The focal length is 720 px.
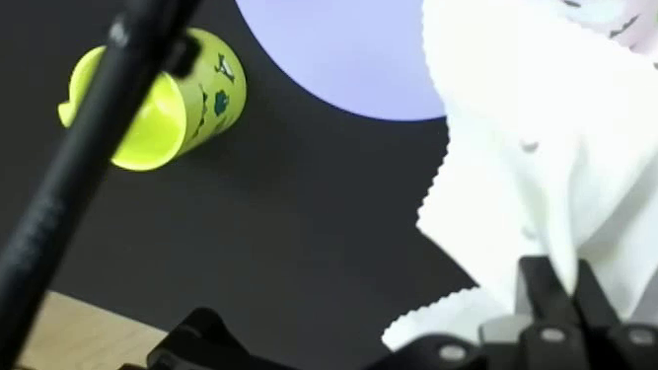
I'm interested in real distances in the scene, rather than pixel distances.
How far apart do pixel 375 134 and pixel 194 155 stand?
16.0 centimetres

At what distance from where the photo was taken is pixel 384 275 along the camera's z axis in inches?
23.82

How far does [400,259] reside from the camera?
0.595 m

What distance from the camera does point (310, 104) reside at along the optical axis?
57.4cm

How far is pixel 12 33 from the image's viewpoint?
0.644 m

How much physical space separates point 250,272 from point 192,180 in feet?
0.310

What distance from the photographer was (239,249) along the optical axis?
0.645m

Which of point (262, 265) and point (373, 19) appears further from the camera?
point (262, 265)

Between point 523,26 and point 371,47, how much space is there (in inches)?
14.41

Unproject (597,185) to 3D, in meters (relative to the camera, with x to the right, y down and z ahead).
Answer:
(0.065, 0.000, 0.168)

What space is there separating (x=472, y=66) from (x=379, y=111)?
1.222ft

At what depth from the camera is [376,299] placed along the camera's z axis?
0.617 m

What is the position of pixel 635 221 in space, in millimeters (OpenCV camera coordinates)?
(78, 9, 176)

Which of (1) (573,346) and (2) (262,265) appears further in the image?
(2) (262,265)

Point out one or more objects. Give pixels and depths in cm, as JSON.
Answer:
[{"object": "white cloth", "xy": [560, 102], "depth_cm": 17.2}, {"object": "pale purple half-disc", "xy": [359, 29], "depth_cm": 53.8}]

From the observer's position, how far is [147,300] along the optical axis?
70.1 centimetres

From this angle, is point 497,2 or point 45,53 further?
point 45,53

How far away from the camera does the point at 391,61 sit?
538mm
